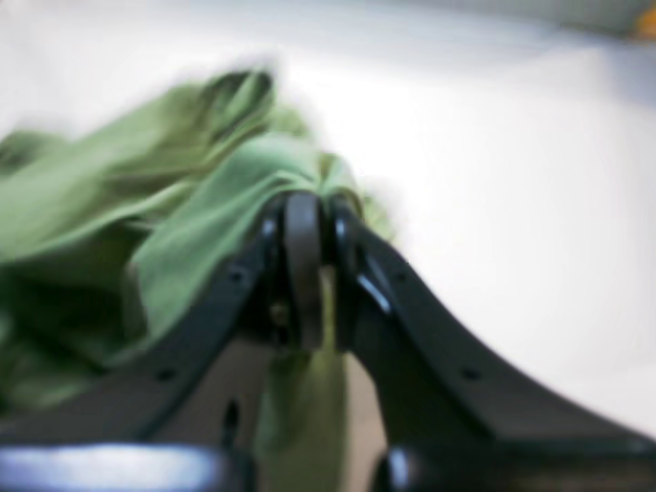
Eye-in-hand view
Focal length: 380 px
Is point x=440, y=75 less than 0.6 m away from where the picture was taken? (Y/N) Y
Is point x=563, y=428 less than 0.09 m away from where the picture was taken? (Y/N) Y
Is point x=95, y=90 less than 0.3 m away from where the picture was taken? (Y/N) N
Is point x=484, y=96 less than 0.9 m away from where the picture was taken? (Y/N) Y
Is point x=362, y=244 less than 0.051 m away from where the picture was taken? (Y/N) N
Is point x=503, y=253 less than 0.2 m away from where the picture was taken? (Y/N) N
